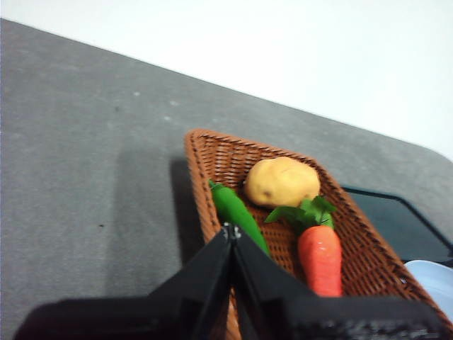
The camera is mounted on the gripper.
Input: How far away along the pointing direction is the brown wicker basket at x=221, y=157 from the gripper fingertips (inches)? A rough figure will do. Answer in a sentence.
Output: In the gripper's forward direction, the gap from the tips to the brown wicker basket measures 11 in.
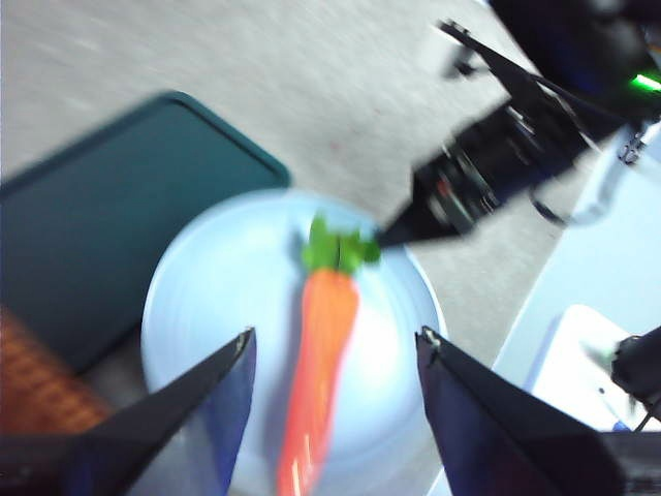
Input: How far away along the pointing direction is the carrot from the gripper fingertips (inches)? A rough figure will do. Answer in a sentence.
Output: In the gripper's forward direction, the gap from the tips to the carrot measures 9 in.
